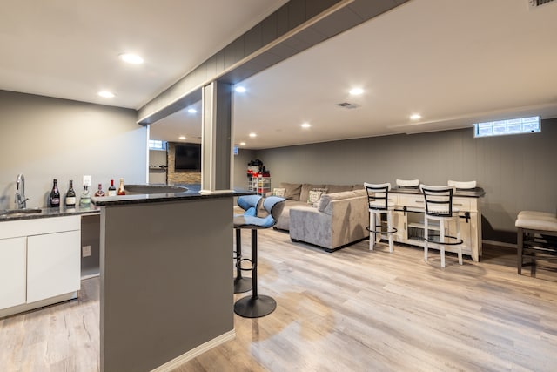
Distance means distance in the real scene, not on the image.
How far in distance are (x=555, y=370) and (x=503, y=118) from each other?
381 centimetres

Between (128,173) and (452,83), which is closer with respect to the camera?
(452,83)

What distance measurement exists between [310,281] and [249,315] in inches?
38.5

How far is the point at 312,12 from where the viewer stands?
1261mm

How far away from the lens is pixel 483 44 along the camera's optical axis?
6.02ft

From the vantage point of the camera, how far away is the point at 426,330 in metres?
2.03

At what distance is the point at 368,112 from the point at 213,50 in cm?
269

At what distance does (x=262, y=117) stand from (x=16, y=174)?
3139 mm

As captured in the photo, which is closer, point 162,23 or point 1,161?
point 162,23

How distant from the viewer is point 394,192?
439cm

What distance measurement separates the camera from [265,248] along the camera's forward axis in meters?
4.27

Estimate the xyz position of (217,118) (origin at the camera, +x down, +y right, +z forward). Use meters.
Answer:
(-0.53, -0.48, 1.96)

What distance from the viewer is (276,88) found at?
2.78 metres

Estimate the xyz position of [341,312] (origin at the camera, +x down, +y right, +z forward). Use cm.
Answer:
(116, 58, 230)

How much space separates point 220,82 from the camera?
199cm

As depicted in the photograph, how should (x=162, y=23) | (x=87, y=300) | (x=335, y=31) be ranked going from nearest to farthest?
1. (x=335, y=31)
2. (x=162, y=23)
3. (x=87, y=300)

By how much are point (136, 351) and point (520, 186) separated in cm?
572

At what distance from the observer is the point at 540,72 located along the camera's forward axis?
2344 mm

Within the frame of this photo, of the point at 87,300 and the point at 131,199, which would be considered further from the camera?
the point at 87,300

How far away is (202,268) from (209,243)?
181 millimetres

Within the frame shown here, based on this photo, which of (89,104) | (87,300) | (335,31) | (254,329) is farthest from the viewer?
(89,104)

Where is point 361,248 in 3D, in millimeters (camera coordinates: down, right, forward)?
(1084, 1438, 4320)

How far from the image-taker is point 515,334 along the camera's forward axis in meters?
1.98
